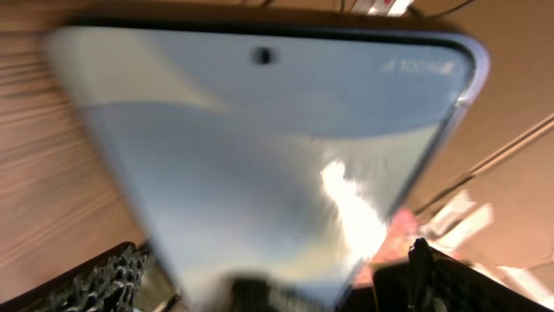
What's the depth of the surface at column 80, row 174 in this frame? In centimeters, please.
20 centimeters
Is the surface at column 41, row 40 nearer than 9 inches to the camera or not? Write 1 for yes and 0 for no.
1
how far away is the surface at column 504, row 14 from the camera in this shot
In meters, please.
0.62 meters
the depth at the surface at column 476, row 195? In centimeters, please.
80 centimeters
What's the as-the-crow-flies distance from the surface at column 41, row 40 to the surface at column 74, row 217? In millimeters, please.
164 millimeters
